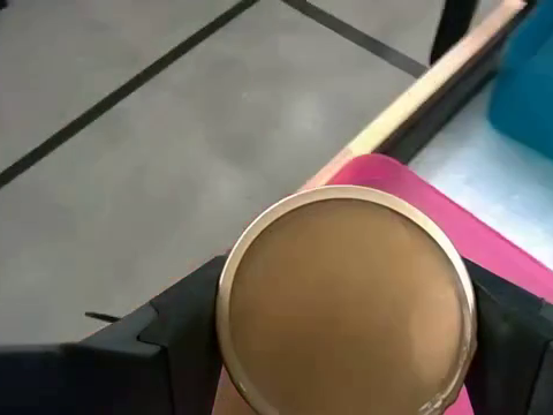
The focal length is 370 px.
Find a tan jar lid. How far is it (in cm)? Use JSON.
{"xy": [347, 318], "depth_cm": 8.7}
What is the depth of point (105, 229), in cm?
127.3
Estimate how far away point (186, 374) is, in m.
0.070
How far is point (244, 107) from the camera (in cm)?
143.6
